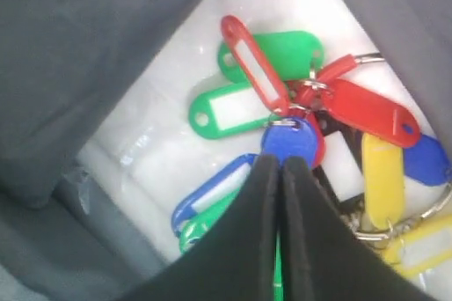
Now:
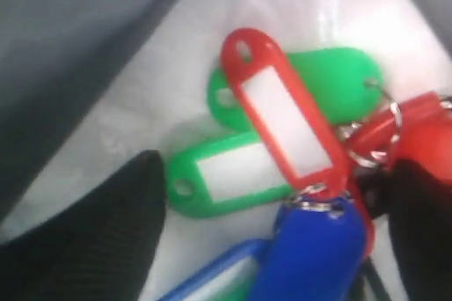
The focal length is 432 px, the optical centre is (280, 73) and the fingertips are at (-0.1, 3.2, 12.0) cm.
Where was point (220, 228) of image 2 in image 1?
[223, 147]
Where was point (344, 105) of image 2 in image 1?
[295, 69]
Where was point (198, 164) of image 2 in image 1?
[211, 103]
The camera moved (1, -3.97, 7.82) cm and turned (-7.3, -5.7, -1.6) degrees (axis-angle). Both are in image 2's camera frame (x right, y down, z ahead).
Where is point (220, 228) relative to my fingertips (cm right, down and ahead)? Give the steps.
In image 1: (223, 147)
Lens distortion: small
Without the rotation = (223, 147) rotated by (7.3, 5.7, 1.6) degrees = (266, 90)
Parallax in y = 90 - 228 = -138 px
Pixels from centre = 90 - 73 = 17 px
Depth = (focal length * move down - pixels from centre * move ahead) / parallax = (432 * (-3.97) - 17 * 7.82) / (-138) = (-1715.04 - 132.94) / (-138) = -1847.98 / (-138) = 13.4 cm
Right of the camera = (x - centre x) * depth / focal length = (220 - 280) * 13.4 / 432 = -1.9 cm
Down from the camera = (y - centre y) * depth / focal length = (228 - 73) * 13.4 / 432 = 4.8 cm
From the fingertips = (right, down, depth) - fingertips = (-1.9, 4.8, 13.4) - (-0.1, 3.2, 12.0) = (-1.8, 1.6, 1.4) cm
Between the fingers? no
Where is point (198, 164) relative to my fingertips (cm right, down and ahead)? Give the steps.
In image 1: (211, 103)
Lens distortion: small
Without the rotation = (211, 103) rotated by (7.3, 5.7, 1.6) degrees = (255, 46)
Parallax in y = 46 - 164 = -118 px
Pixels from centre = 46 - 73 = -27 px
Depth = (focal length * move down - pixels from centre * move ahead) / parallax = (432 * (-3.97) - (-27) * 7.82) / (-118) = (-1715.04 - (-211.14)) / (-118) = -1503.9 / (-118) = 12.7 cm
Right of the camera = (x - centre x) * depth / focal length = (198 - 280) * 12.7 / 432 = -2.4 cm
Down from the camera = (y - centre y) * depth / focal length = (164 - 73) * 12.7 / 432 = 2.7 cm
From the fingertips = (right, down, depth) - fingertips = (-2.4, 2.7, 12.7) - (-0.1, 3.2, 12.0) = (-2.3, -0.5, 0.7) cm
Between the fingers? maybe
